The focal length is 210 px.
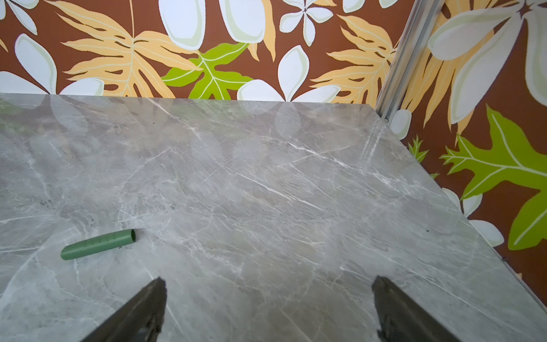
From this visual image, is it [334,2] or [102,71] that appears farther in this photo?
[102,71]

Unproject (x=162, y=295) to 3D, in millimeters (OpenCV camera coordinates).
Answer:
(-47, 48, 85)

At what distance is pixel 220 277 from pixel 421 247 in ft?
0.691

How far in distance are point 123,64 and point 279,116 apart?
1.066 ft

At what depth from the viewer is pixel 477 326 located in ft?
0.584

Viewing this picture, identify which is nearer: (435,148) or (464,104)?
(464,104)

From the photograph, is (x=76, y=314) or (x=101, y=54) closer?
(x=76, y=314)

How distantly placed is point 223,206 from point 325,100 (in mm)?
353

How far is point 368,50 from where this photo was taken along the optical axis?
42.6 cm

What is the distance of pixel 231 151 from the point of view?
327 millimetres

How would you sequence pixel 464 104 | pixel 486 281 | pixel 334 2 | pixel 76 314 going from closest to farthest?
pixel 76 314 < pixel 486 281 < pixel 464 104 < pixel 334 2

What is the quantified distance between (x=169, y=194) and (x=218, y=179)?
0.202 ft

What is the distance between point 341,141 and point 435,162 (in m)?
0.170

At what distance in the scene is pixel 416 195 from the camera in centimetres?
28.2

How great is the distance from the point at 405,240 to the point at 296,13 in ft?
1.247

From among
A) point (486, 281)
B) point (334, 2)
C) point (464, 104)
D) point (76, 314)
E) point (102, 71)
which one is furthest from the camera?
point (102, 71)

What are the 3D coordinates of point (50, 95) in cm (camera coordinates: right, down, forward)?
(-46.6, -14.7, 42.0)

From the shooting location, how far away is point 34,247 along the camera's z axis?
0.195 meters

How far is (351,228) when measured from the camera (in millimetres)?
238

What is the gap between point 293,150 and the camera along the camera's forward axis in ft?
1.112

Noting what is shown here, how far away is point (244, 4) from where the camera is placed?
1.194ft

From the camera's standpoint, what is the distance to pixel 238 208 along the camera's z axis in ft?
0.808

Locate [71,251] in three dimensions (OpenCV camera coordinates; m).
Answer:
(-0.187, 0.069, 0.186)
